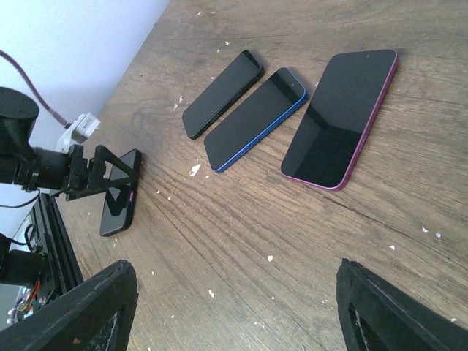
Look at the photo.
Where's the blue-edged phone located at [281, 94] relative to you, gripper frame, all three ways?
right 5.3 centimetres, up 1.6 centimetres, forward 27.3 centimetres
How much more forward travel do the fingers need to be level with the dark phone located at [320, 157]?
18.2 centimetres
hmm, the dark phone located at [320, 157]... left of my hand or right?
right
